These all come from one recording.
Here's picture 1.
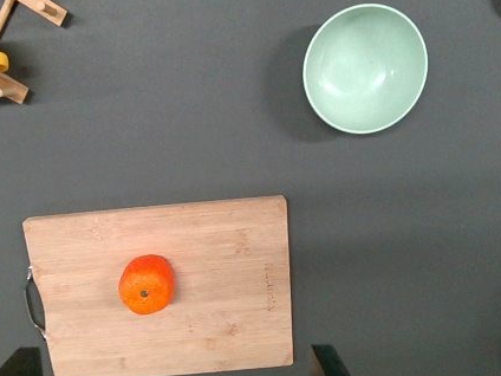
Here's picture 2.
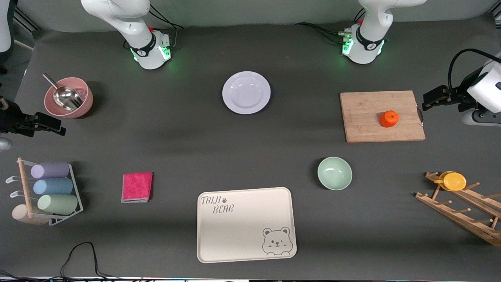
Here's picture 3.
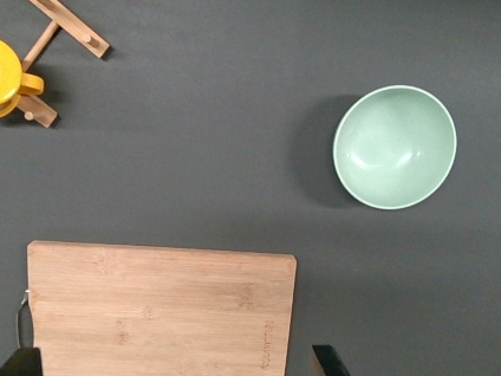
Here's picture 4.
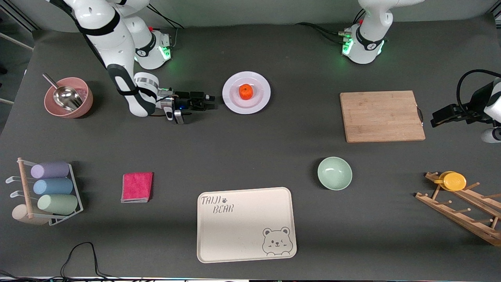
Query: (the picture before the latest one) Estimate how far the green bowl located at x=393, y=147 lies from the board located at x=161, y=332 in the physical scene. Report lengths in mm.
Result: Approximately 364 mm
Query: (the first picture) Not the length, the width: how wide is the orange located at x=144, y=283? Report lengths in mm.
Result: Approximately 68 mm
